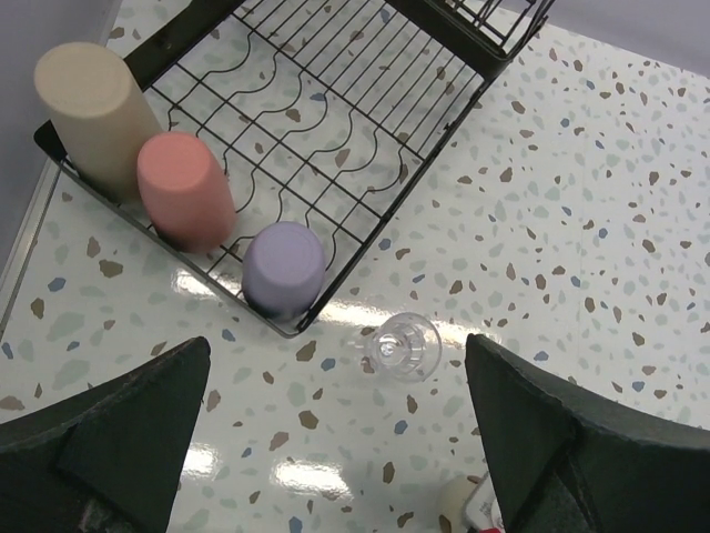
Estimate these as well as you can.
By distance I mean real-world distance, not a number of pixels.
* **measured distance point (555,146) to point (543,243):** 0.140 m
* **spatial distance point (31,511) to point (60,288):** 0.412 m
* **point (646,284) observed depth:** 0.554 m
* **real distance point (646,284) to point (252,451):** 0.517 m
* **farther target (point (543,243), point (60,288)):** point (543,243)
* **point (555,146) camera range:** 0.568 m
